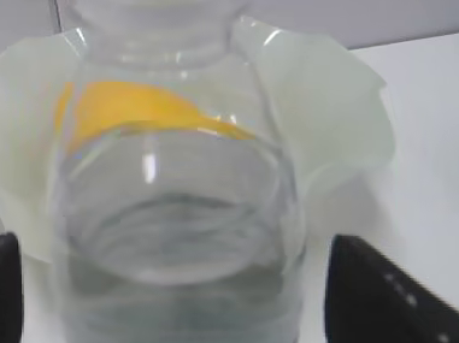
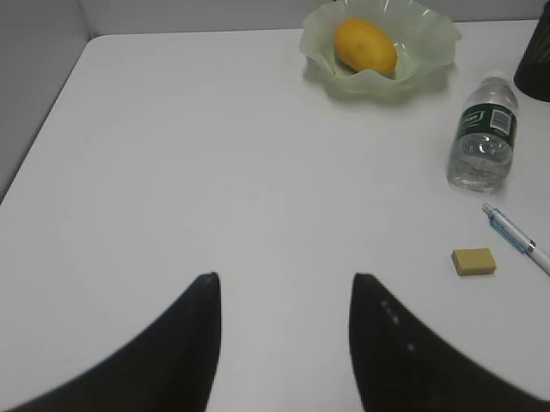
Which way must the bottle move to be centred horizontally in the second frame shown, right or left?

left

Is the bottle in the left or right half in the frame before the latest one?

left

